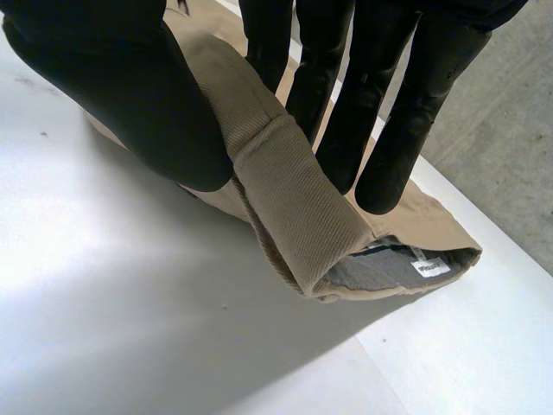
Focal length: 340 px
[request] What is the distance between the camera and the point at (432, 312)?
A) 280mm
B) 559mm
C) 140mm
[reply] A
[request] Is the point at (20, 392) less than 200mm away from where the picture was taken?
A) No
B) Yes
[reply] B
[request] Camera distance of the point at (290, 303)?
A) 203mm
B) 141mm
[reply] A
